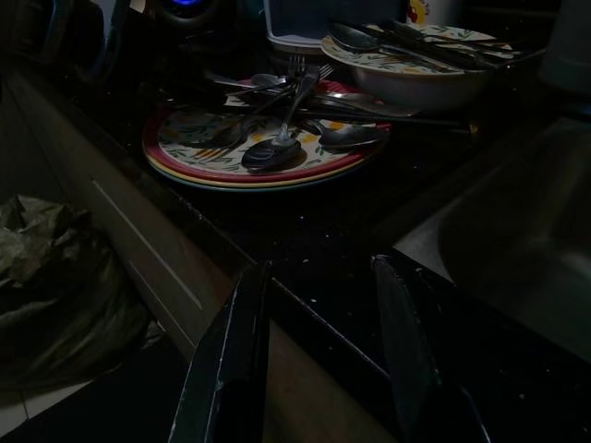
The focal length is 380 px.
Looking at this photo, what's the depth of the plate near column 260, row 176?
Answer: 247 millimeters
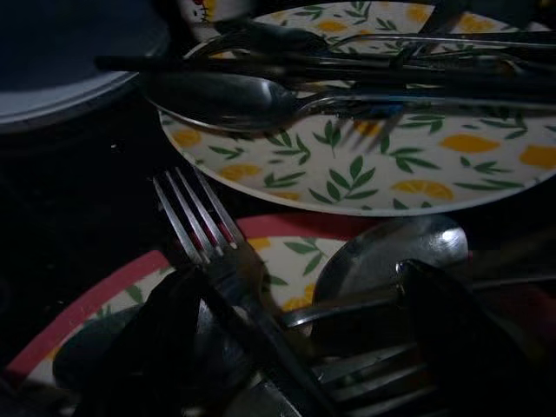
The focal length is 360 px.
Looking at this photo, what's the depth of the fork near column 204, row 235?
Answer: 153 millimeters
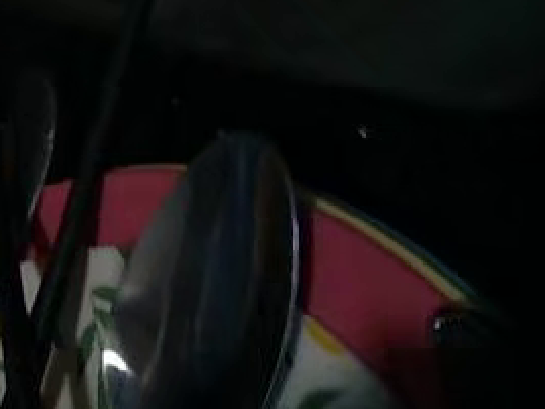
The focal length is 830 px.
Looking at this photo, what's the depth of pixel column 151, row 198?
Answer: 165 millimeters
